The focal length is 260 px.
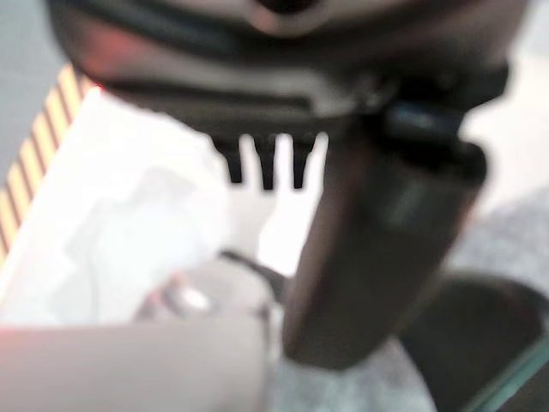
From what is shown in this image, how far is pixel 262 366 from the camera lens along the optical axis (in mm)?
155

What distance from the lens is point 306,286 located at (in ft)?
0.30

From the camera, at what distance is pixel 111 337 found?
0.379 ft

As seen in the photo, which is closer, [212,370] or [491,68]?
[491,68]

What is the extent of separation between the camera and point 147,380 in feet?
0.35

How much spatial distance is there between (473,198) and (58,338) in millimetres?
151

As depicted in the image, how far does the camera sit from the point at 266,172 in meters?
0.18

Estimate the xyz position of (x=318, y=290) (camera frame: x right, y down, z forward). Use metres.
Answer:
(0.010, 0.024, 0.085)

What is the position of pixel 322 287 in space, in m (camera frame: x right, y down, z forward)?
(0.011, 0.023, 0.083)

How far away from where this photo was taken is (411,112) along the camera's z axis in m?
0.05

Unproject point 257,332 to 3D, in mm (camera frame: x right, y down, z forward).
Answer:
(-19, 75, 166)

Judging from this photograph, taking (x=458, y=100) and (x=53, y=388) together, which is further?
(x=53, y=388)

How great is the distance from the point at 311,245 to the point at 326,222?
16 mm

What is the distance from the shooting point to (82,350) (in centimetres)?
10.6

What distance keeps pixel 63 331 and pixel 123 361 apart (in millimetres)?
29

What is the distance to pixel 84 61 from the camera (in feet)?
0.13

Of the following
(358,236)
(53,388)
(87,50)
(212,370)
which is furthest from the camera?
(212,370)

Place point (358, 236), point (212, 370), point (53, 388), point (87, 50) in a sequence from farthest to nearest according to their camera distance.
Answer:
point (212, 370), point (53, 388), point (358, 236), point (87, 50)

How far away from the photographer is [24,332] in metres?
0.10

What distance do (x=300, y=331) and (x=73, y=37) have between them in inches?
4.03

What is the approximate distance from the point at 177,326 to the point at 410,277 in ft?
0.40

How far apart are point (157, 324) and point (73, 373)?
0.04 metres

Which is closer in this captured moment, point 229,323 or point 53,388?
point 53,388
